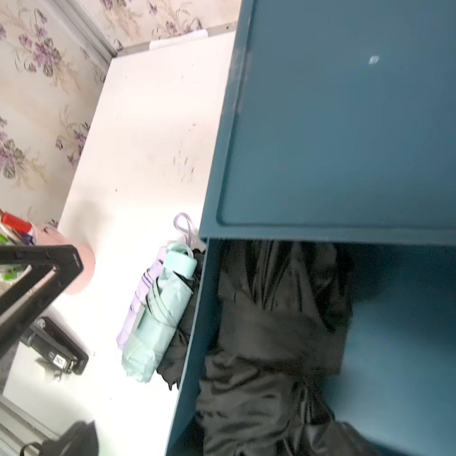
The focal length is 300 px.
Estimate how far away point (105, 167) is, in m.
0.589
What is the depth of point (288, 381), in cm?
16.8
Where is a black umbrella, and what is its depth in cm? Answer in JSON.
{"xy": [265, 348], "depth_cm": 18.0}
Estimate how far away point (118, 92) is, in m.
0.628
